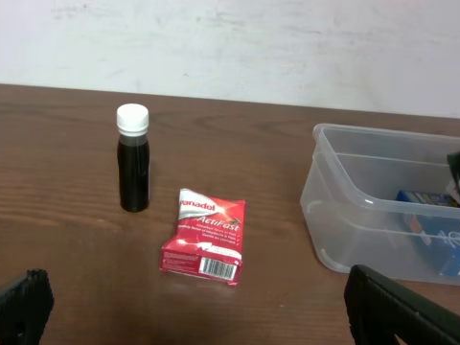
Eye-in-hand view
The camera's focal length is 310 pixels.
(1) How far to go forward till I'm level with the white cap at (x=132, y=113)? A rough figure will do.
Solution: 208 millimetres
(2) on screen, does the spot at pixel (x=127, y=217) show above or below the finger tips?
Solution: above
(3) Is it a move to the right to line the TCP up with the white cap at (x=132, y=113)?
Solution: no
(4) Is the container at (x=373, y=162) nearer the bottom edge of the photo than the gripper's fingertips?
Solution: no
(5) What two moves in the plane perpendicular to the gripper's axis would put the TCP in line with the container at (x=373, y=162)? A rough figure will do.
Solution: right: 198 millimetres, down: 66 millimetres
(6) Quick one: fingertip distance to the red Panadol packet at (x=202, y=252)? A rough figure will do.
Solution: 175 millimetres
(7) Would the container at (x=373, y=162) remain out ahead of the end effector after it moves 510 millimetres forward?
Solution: no
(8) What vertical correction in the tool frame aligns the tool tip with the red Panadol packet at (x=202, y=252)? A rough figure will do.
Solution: down: 106 millimetres
